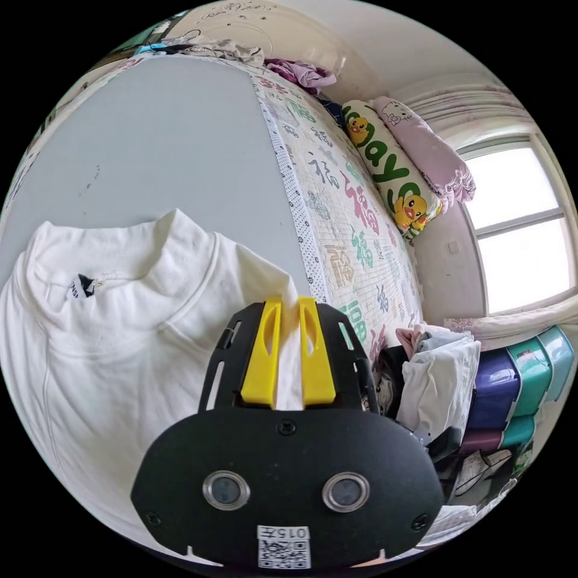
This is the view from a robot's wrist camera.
Prompt: am i right that the surface at 424,191 is further from camera than the surface at 309,372
Reply YES or NO.
Response: YES

Prompt: In the actual world, the surface at 397,372 is how far from the surface at 235,419? Report lengths in cm.
Response: 41.4 cm

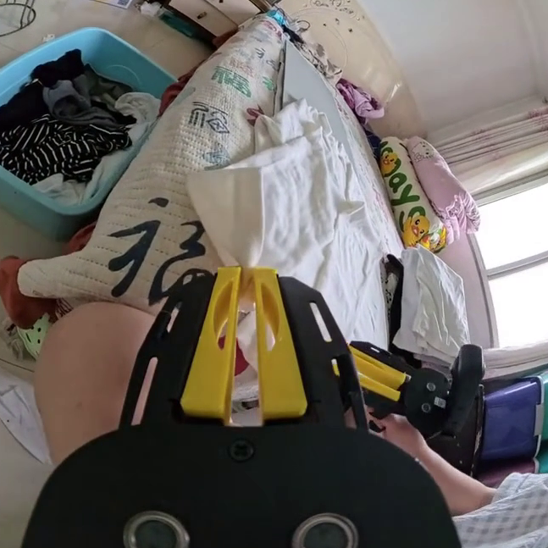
Prompt: am i right that the surface at 274,291 is further from camera than the surface at 81,137
Reply YES or NO.
Response: NO

Prompt: In the actual world, the surface at 274,291 is how far from the surface at 81,137? Report lengths in cm.
Response: 61.8 cm

